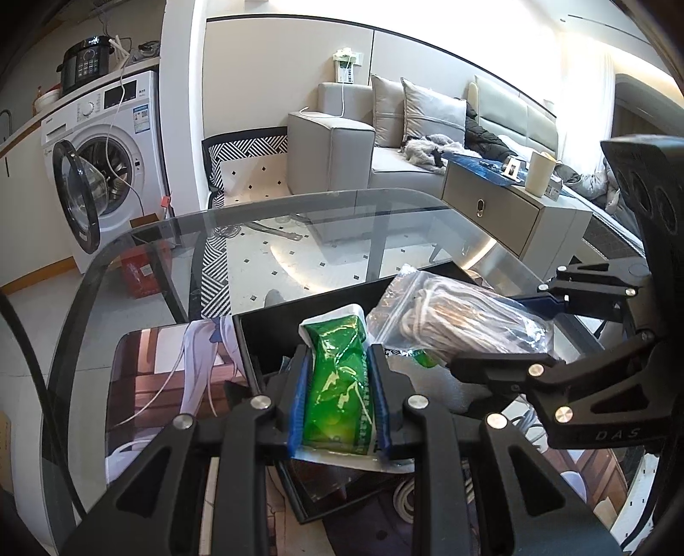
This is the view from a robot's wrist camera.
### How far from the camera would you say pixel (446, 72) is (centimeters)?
138.2 centimeters

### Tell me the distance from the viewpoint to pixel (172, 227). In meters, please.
0.377 meters

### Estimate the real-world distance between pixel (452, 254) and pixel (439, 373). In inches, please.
11.3 inches

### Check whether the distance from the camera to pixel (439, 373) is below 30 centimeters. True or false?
true

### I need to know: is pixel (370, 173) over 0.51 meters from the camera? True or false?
true

